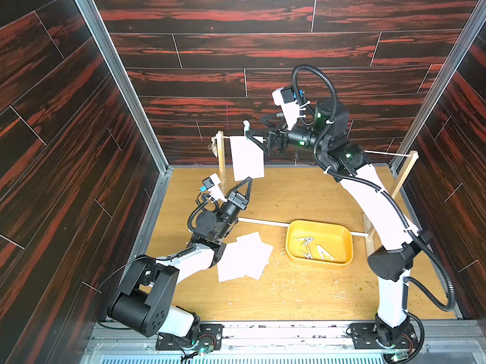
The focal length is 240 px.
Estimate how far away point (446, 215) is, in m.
0.891
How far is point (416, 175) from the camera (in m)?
1.074
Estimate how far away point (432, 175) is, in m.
0.972
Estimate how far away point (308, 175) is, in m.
1.196
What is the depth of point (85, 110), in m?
0.736
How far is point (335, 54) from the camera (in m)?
0.825
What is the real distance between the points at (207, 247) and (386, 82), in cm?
87.2
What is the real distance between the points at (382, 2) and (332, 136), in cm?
53.2
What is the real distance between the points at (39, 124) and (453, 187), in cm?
126.1
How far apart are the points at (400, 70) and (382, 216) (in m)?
0.672
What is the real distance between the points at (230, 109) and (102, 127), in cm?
45.5
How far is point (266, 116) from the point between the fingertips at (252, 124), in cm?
4.8
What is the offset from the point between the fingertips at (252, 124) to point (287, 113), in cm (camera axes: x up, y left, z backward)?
0.6, -8.3, 7.3
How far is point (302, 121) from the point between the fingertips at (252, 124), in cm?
13.3
